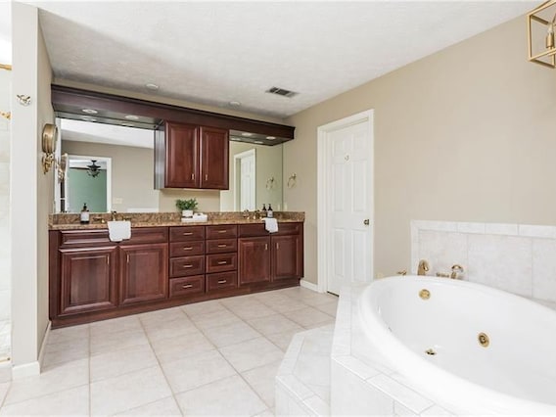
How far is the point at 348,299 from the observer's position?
2.04m

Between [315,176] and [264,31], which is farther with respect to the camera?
[315,176]

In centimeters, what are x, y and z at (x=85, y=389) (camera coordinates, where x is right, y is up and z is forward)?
(-112, -105, 186)

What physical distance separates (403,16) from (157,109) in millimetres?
2531

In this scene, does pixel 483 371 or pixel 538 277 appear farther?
pixel 538 277

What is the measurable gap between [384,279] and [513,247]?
903 millimetres

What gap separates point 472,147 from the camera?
2.39 m

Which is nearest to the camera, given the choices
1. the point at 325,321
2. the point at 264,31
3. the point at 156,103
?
the point at 264,31

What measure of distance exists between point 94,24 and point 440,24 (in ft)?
8.12

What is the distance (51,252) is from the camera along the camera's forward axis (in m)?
2.73

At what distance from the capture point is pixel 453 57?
8.25 feet

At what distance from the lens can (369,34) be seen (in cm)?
238

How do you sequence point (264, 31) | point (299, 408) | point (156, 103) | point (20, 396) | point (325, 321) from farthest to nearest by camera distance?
point (156, 103) > point (325, 321) > point (264, 31) > point (20, 396) > point (299, 408)

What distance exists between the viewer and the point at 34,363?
2019 mm

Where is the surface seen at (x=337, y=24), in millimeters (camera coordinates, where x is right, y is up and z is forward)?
(424, 1311, 2262)

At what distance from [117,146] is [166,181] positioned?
2.22ft

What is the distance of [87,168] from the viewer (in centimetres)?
338

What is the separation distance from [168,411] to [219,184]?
8.78ft

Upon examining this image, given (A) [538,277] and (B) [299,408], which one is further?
(A) [538,277]

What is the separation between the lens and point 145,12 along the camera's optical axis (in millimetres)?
2130

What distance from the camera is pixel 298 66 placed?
9.57 feet

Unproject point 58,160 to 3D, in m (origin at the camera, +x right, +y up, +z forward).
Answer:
(-2.03, 0.45, 2.95)

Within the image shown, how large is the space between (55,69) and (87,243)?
1637 mm
